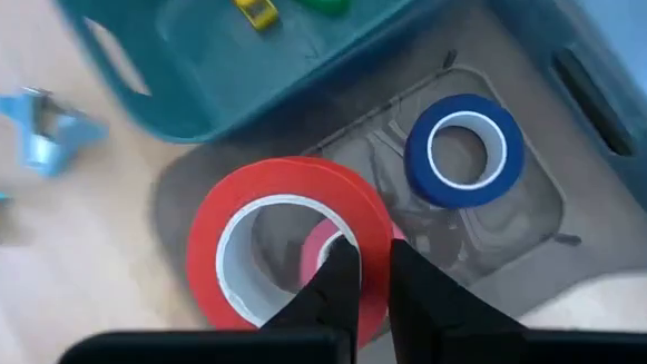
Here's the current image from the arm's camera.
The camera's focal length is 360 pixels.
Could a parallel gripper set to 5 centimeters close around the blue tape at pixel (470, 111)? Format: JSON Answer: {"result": false}
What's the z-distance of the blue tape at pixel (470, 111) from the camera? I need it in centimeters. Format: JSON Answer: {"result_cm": 19.2}
